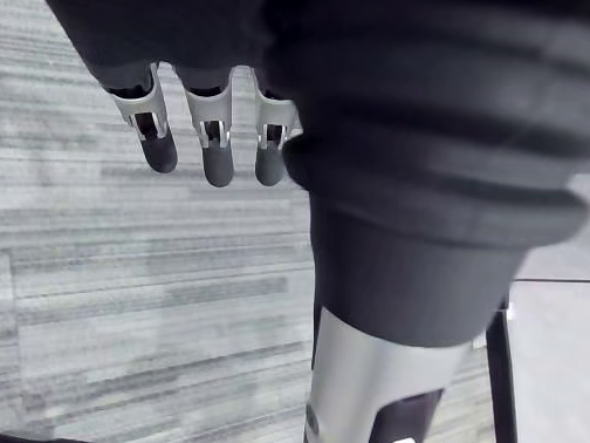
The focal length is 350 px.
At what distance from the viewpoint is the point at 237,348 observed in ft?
2.11

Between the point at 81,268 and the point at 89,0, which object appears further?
the point at 81,268

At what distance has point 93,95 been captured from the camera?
1.806ft

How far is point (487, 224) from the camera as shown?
0.170ft

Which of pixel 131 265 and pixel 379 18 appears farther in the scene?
pixel 131 265

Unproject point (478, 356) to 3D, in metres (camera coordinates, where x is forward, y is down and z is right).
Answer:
(1.020, 0.387, 0.522)

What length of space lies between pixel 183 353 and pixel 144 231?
0.22m

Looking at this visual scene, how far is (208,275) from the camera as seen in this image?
62.6 centimetres

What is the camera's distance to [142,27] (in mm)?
76

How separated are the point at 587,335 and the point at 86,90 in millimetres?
1122

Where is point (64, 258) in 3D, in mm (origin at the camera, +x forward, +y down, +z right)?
(522, 56, -347)

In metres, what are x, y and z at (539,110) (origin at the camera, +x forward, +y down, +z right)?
(0.047, -0.014, 0.031)

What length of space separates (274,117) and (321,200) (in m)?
0.10

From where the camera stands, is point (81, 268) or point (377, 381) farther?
point (81, 268)

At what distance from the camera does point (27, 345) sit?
49.4cm

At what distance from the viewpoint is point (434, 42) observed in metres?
0.04

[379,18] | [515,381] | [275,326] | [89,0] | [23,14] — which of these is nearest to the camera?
[379,18]

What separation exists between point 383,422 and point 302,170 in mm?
54

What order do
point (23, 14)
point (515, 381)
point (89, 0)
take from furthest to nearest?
point (515, 381) > point (23, 14) > point (89, 0)

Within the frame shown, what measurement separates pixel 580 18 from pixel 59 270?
620 millimetres

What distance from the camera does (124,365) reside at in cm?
55.3

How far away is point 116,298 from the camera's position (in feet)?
1.81

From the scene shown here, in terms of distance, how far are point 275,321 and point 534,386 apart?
0.73 m
